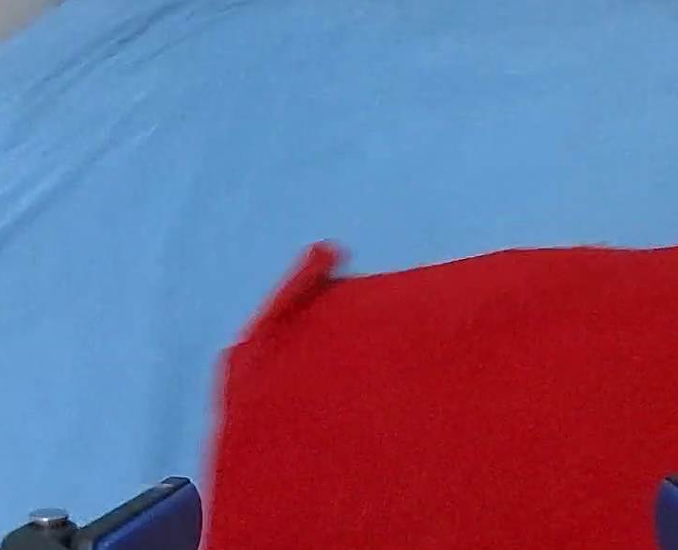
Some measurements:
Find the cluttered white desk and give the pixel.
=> I don't see the cluttered white desk anywhere in the frame.
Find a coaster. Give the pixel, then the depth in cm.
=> I can't find the coaster in this picture.
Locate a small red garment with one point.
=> 624,415
